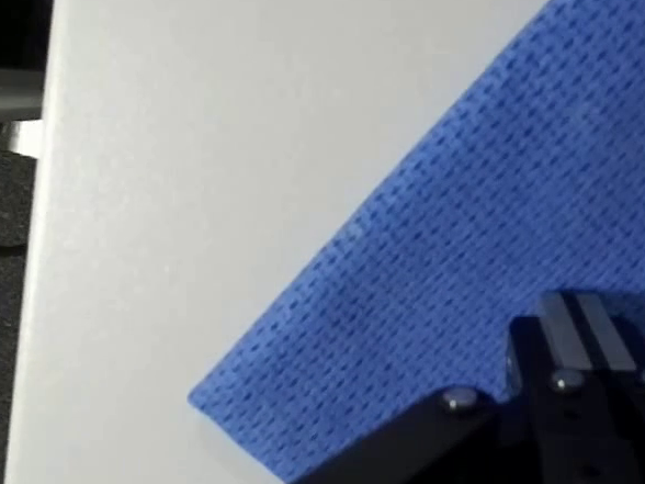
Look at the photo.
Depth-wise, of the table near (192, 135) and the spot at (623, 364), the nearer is the spot at (623, 364).
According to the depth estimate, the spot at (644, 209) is 157 millimeters from the camera.
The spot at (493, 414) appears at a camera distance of 118 millimeters.
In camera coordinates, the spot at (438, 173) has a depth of 165 millimeters.
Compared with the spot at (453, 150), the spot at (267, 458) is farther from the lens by 26 millimeters.
